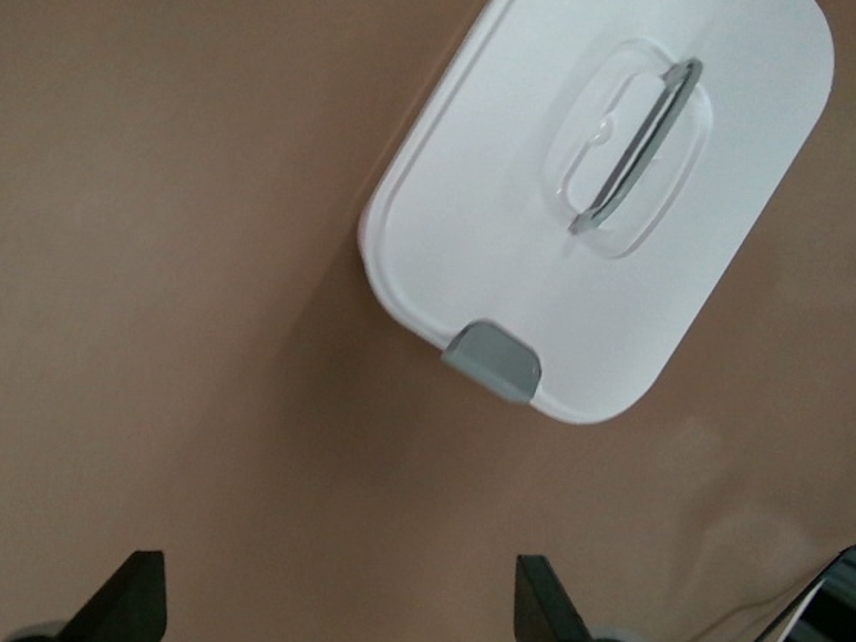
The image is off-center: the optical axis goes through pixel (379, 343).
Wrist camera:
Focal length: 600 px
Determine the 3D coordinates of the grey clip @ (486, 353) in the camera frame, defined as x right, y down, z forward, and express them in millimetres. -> (66, 6, 367)
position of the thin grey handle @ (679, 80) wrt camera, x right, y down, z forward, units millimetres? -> (185, -163, 364)
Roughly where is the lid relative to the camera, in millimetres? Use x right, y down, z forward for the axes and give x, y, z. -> (141, -129, 364)
